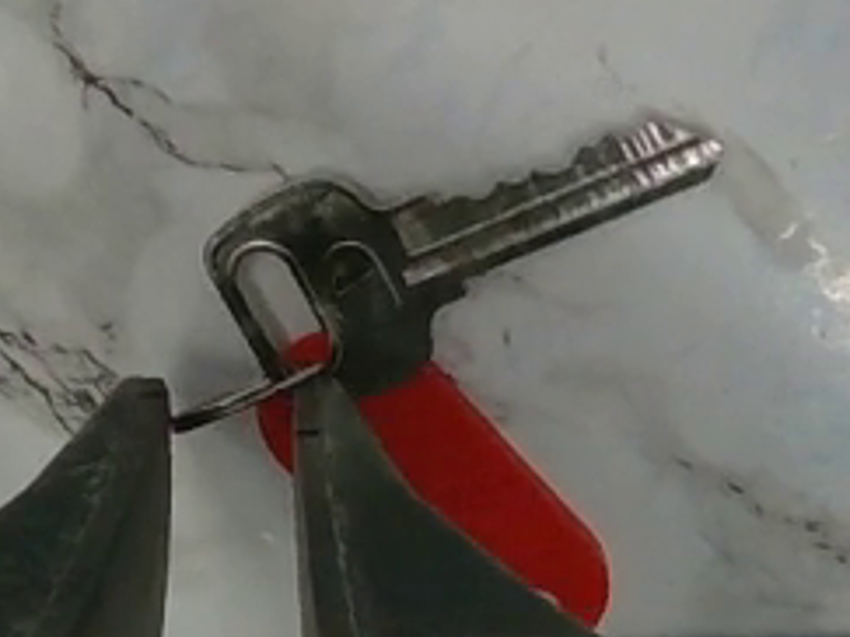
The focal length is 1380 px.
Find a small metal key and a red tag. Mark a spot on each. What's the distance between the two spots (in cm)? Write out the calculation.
Small metal key: pixel (383, 271), depth ≈ 14.4 cm
Red tag: pixel (459, 463), depth ≈ 15.1 cm
Difference across the image ≈ 2.3 cm
Depth difference = 15.1 - 14.4 = 0.7 cm
Straight-line distance = √(difference across the image² + depth difference²) = √(2.3² + 0.7²) = 2.4 cm
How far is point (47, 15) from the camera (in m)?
0.142
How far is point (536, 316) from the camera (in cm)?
14.4
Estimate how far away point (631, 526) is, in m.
0.153
